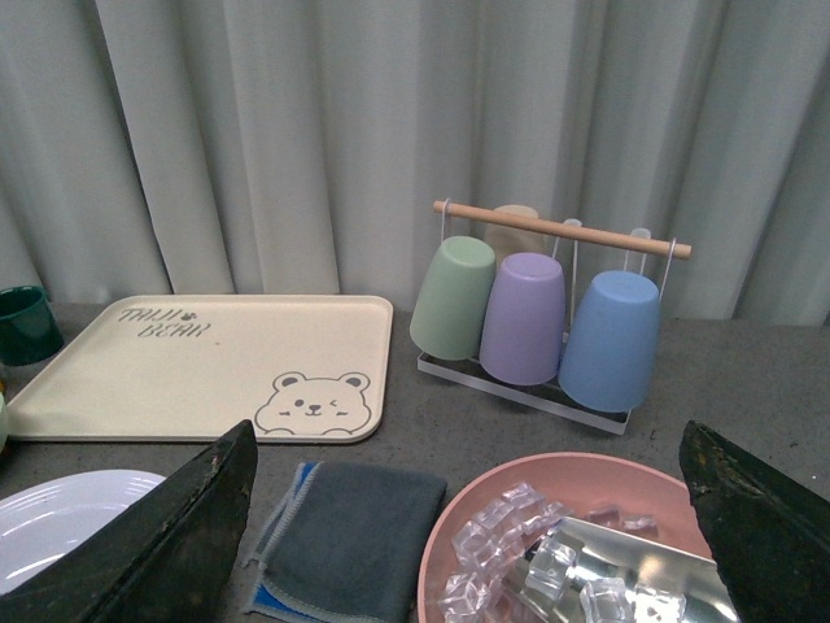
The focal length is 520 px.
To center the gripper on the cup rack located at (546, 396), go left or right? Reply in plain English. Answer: With the gripper as reference, the cup rack located at (546, 396) sits to the right.
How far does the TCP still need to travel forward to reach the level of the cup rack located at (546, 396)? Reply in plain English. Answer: The along-axis distance from the fingertips to the cup rack located at (546, 396) works out to 335 mm.
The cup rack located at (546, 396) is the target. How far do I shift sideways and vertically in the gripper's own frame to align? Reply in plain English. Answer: The sideways and vertical offset from the gripper's axis to the cup rack located at (546, 396) is 123 mm right and 260 mm down.
